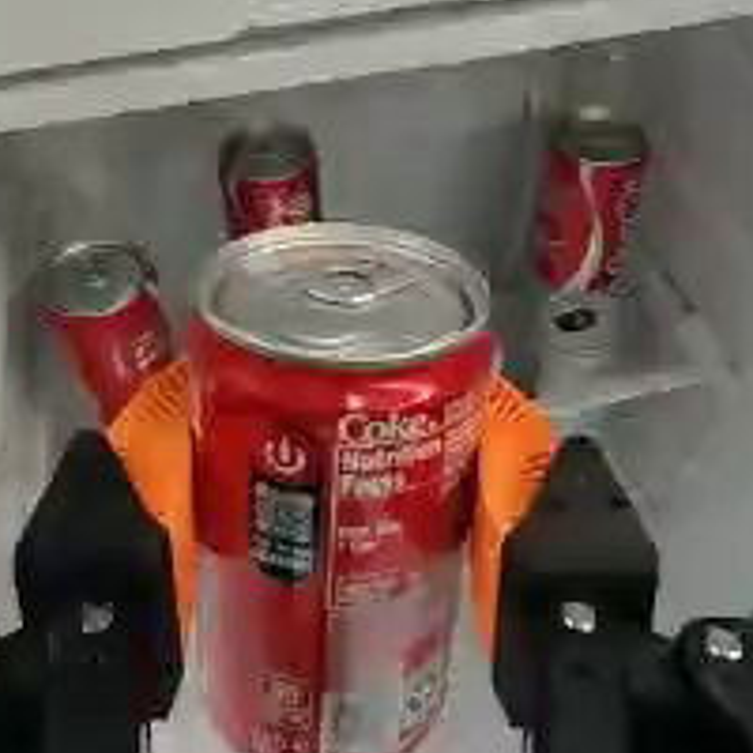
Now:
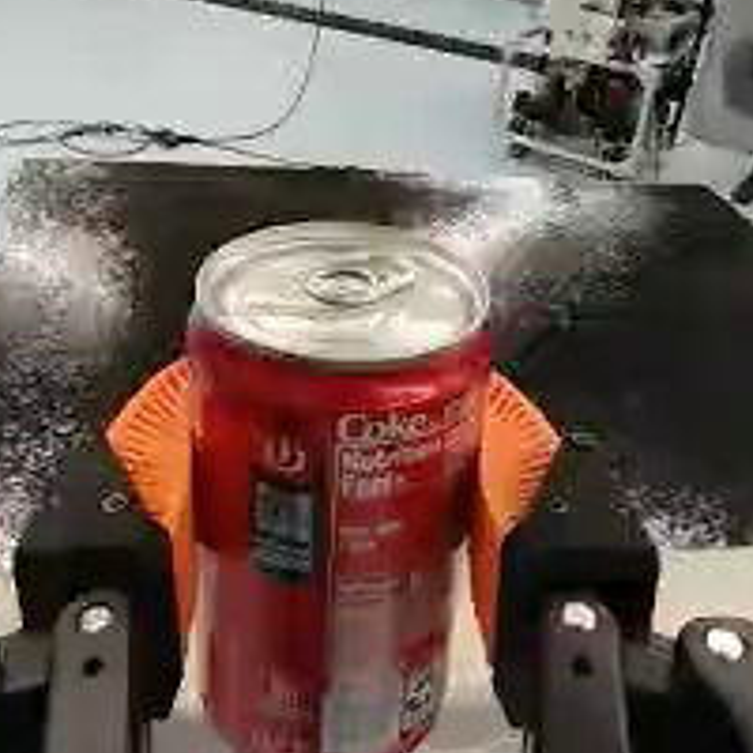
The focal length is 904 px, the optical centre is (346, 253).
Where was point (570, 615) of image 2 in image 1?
on the gripper
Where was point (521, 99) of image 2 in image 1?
out of view
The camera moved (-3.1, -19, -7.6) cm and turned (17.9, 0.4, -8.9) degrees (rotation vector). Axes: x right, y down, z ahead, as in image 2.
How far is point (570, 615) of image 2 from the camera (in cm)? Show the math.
Match in image 1: it moves with the camera, so can't triangulate
Depth ≈ 13.0 cm
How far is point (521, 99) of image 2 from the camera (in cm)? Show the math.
Match in image 1: out of view, so can't triangulate
Depth ≈ 316.2 cm
